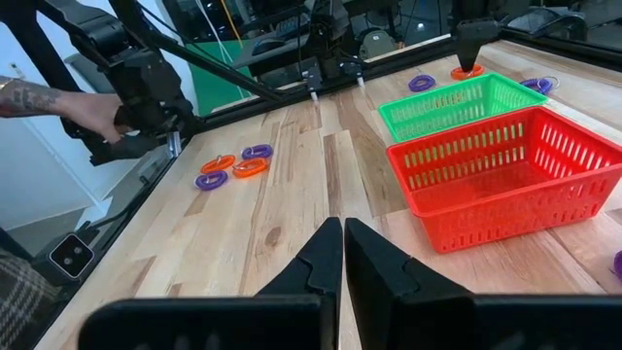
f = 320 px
Measuring the gap starting at the gripper and ending at the orange keychain at (251,166), which direction would the ruler point, from the camera's view, left or right?
Answer: left
To bring the purple spring keychain at (208,181) within the gripper's grasp, should the gripper travel toward the camera image's left side?
Answer: yes
Turn this photo upside down. Is the purple spring keychain at (208,181) then to the right or left of the gripper?
Answer: right
